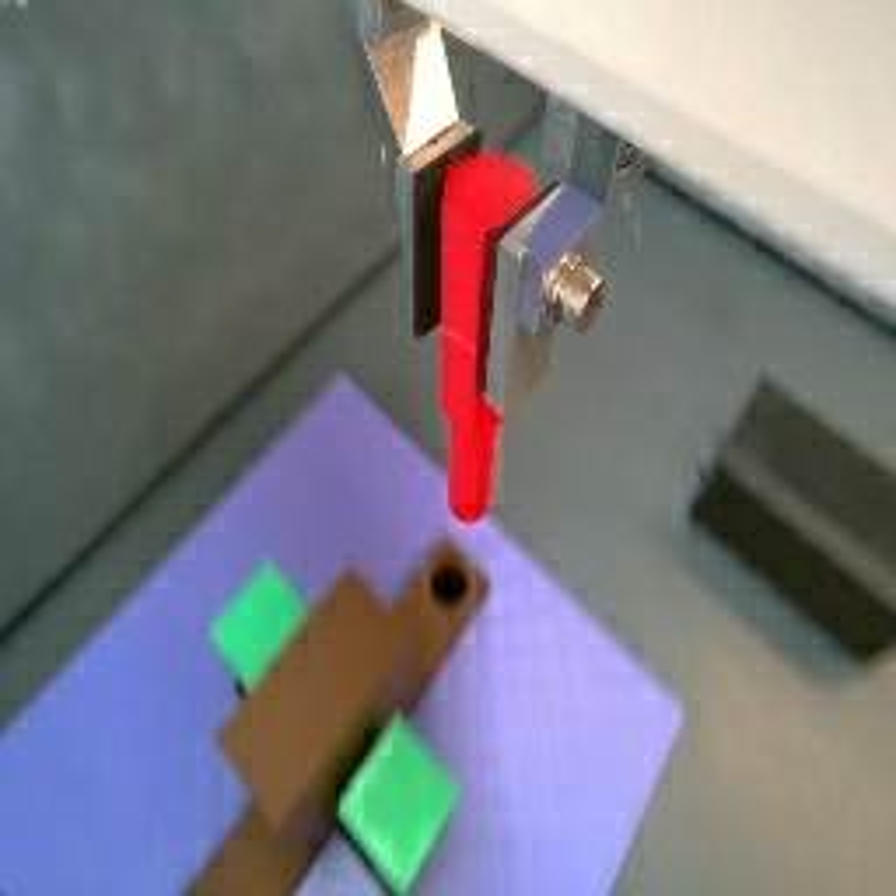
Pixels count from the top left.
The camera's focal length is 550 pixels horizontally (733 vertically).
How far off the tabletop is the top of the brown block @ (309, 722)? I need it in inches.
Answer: about 5.3 inches
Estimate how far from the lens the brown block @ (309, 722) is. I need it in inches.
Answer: about 6.7 inches
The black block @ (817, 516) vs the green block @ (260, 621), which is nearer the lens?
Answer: the green block
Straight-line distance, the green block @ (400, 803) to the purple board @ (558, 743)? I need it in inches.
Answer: about 3.6 inches
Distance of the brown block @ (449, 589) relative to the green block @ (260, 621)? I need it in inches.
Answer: about 4.2 inches
